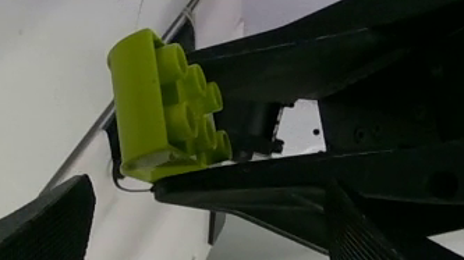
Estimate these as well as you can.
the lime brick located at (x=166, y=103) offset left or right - 0.01 meters left
